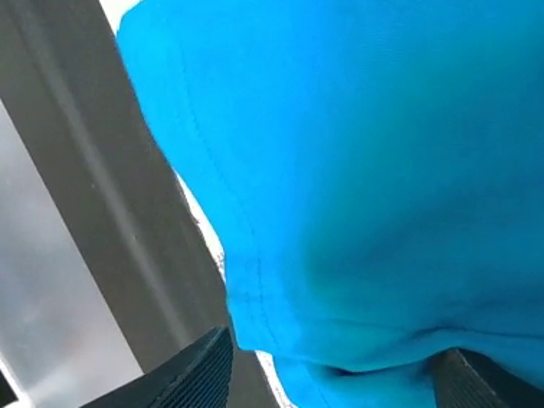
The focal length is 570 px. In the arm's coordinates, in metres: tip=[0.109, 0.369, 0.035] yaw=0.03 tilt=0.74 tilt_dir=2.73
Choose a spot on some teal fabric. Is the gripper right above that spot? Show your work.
Teal fabric: at (500, 136)
Where the gripper would land: (353, 319)
Offset right in the image ≈ 0.030 m
Offset up in the image ≈ 0.057 m
Image right, in the arm's axes = (cos(yaw), sin(yaw)) = (cos(0.03), sin(0.03)) = (1.000, 0.030)
Image up, in the arm's axes = (-sin(yaw), cos(yaw)) = (-0.030, 1.000)
Move = offset right × image right + offset up × image up = 0.030 × (1.000, 0.030) + 0.057 × (-0.030, 1.000) = (0.028, 0.058) m
Target = tip + move = (0.109, 0.369) + (0.028, 0.058) = (0.137, 0.427) m
Distance to move = √(0.028² + 0.058²) = 0.064 m
Lined up (within 0.02 m)? 0.064 ≥ 0.02, so no
